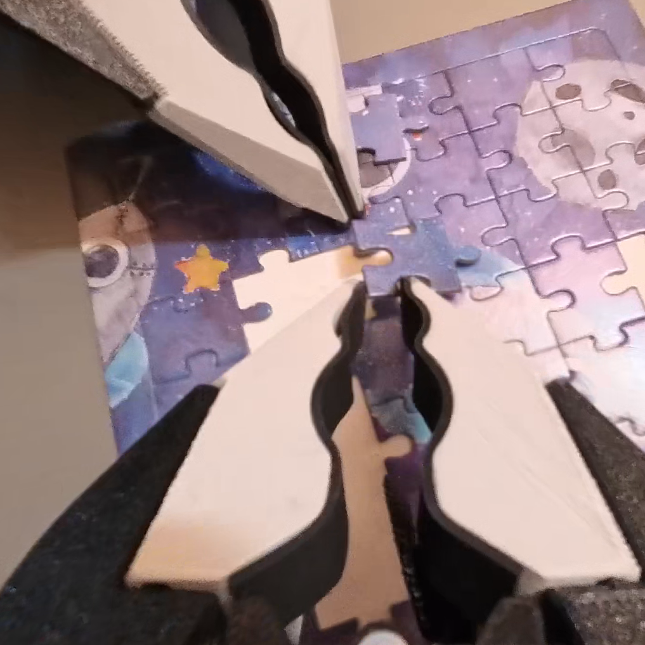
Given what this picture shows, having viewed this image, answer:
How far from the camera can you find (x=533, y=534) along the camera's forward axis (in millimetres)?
64

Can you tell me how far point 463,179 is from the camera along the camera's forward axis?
0.553 feet

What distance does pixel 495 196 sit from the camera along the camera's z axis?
0.165m

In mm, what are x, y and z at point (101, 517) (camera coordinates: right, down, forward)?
(-30, 27, 75)

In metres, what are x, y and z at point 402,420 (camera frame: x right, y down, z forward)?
(0.025, 0.029, 0.148)

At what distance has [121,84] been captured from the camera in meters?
0.126

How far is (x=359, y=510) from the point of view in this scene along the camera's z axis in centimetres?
14.3

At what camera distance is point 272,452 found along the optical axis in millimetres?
82

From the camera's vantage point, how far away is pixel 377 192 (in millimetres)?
172

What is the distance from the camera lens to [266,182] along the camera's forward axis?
15.2cm

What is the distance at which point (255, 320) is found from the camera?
0.166m

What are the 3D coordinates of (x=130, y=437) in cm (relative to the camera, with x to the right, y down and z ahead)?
(-5.5, 3.5, 16.1)
